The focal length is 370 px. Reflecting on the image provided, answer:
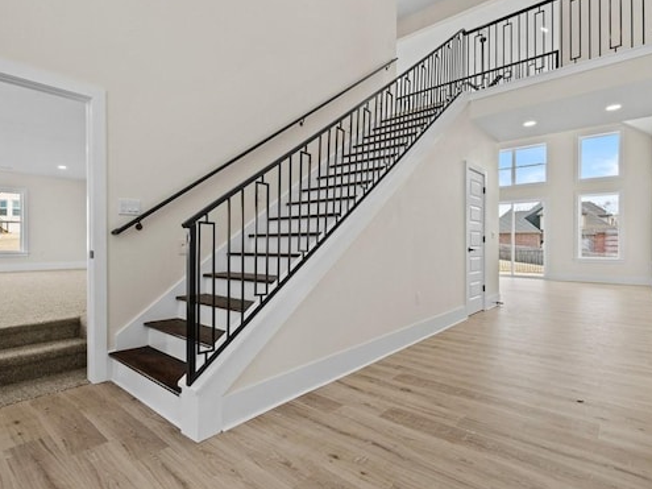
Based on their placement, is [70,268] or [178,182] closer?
[178,182]

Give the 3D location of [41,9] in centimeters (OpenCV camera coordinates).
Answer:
(-189, -155, 233)

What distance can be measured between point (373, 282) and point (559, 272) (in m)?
8.58

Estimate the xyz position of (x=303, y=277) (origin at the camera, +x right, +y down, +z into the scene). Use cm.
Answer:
(-16, 23, 257)

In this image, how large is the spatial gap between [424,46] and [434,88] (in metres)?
4.50

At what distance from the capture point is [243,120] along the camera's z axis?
11.9 feet

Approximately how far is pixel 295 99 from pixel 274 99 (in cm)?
36

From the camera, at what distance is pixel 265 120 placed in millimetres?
3870

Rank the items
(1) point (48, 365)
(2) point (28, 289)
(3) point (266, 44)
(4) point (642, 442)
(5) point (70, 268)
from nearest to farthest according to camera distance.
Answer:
(4) point (642, 442) < (1) point (48, 365) < (3) point (266, 44) < (2) point (28, 289) < (5) point (70, 268)

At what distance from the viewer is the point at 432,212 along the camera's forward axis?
13.5 feet

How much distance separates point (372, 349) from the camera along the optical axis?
3.20 m

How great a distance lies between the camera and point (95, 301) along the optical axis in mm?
2560

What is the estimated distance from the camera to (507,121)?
5.18 metres

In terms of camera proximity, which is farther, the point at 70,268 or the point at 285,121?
the point at 70,268

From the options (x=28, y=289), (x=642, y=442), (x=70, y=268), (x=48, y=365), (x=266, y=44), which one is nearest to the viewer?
(x=642, y=442)

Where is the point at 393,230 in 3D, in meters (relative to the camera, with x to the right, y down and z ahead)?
(0.61, -0.13, 3.43)

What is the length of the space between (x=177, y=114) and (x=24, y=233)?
309 inches

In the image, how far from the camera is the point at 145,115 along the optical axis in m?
2.88

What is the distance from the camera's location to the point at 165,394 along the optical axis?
2.15 meters

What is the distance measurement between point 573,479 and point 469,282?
11.5 feet

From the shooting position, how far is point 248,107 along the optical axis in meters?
3.70

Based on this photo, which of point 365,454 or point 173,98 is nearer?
point 365,454

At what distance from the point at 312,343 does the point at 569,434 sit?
1.56 m
